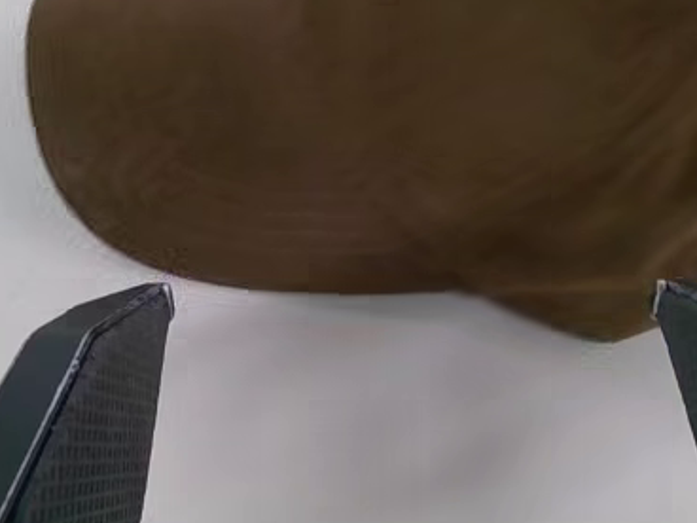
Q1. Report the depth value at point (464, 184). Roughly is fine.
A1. Approx. 0.20 m

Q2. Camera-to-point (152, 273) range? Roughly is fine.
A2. Approx. 0.22 m

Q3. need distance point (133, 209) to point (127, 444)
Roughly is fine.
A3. Approx. 0.14 m

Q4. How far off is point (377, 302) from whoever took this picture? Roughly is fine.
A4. Approx. 0.22 m

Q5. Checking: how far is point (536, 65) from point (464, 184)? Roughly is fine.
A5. Approx. 0.04 m

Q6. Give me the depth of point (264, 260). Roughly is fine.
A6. Approx. 0.22 m

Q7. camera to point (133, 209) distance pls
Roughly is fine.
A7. Approx. 0.22 m

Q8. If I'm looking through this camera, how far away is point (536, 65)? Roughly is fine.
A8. Approx. 0.18 m

